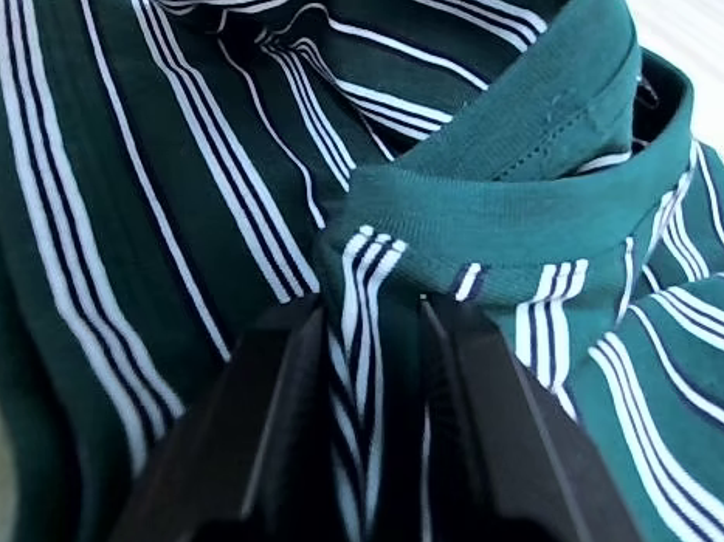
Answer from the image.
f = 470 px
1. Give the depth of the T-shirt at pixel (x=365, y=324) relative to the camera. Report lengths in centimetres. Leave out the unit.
8.7
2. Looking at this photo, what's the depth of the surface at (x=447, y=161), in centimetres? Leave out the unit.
10.1
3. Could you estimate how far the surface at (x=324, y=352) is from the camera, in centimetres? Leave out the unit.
8.9
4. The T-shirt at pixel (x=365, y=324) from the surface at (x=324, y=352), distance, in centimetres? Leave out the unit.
1.0
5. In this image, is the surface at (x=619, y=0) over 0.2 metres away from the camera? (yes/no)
no
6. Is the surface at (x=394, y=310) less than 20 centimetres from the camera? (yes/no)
yes
